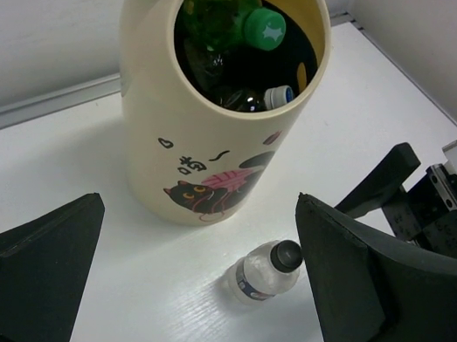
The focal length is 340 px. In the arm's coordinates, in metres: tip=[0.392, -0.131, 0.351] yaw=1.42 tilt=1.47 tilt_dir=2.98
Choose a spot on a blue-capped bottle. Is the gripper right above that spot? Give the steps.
Blue-capped bottle: at (276, 96)
Where the gripper would land: (165, 326)
Offset right in the picture ≈ 0.090 m
Offset up in the picture ≈ 0.178 m
Picture right, in the arm's axes = (cos(yaw), sin(yaw)) = (cos(1.42), sin(1.42)) = (0.150, 0.989)
Picture up, in the arm's axes = (-sin(yaw), cos(yaw)) = (-0.989, 0.150)
Move = offset right · picture right + offset up · picture up = 0.090 · (0.150, 0.989) + 0.178 · (-0.989, 0.150) = (-0.163, 0.116) m
New position = tip + move = (0.392, -0.131) + (-0.163, 0.116) = (0.229, -0.015) m
Distance to move = √((-0.163)² + 0.116²) = 0.200 m
Lined up (within 0.02 m)? 0.200 ≥ 0.02, so no
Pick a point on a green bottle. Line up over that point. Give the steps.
Green bottle: at (230, 22)
Where the gripper would land: (165, 326)
Offset right in the picture ≈ 0.031 m
Offset up in the picture ≈ 0.195 m
Picture right, in the arm's axes = (cos(yaw), sin(yaw)) = (cos(1.42), sin(1.42)) = (0.150, 0.989)
Picture up, in the arm's axes = (-sin(yaw), cos(yaw)) = (-0.989, 0.150)
Move = offset right · picture right + offset up · picture up = 0.031 · (0.150, 0.989) + 0.195 · (-0.989, 0.150) = (-0.188, 0.060) m
New position = tip + move = (0.392, -0.131) + (-0.188, 0.060) = (0.204, -0.071) m
Distance to move = √((-0.188)² + 0.060²) = 0.197 m
Lined up before moving (within 0.02 m)? 0.197 ≥ 0.02, so no
